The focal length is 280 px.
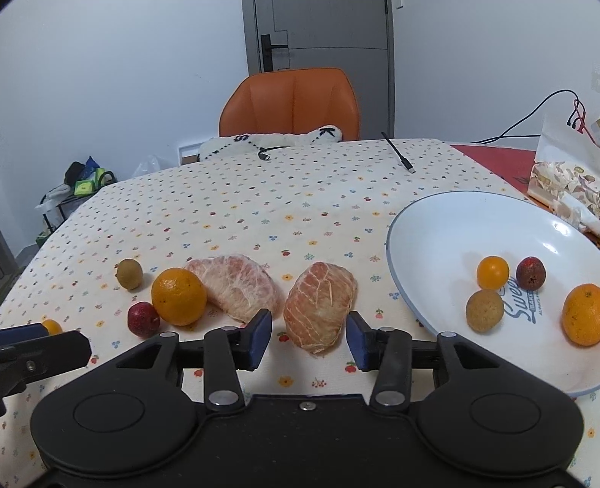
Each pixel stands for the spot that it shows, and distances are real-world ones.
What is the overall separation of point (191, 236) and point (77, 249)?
0.179 m

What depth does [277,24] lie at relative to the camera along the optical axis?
126.8cm

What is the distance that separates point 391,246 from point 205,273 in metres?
0.135

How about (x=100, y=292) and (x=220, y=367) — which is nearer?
(x=220, y=367)

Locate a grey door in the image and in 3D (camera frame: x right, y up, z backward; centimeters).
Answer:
[318,34], at (10.2, 123.3, -133.2)

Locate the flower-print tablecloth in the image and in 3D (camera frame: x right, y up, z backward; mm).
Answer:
(261, 210), at (-43, 38, -314)

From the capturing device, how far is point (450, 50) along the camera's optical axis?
915 millimetres

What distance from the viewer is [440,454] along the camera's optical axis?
0.036 m

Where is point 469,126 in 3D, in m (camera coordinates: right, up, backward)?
(0.715, 0.504, -0.971)

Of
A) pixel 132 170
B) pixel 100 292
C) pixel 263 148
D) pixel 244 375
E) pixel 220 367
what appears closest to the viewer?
pixel 220 367

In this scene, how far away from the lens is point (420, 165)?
1.311ft

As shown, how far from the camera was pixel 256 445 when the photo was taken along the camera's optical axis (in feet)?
0.141

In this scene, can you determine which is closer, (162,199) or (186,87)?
(162,199)

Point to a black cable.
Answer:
[399, 153]

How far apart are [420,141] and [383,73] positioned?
135.1 centimetres

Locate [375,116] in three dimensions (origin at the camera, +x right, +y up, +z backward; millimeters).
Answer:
(483, 829, -1669)

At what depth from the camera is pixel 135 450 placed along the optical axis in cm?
3.5

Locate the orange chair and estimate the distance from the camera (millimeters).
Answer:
(290, 101), 894 millimeters

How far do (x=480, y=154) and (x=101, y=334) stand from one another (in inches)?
25.04

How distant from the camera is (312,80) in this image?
848 mm

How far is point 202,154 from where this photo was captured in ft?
2.857
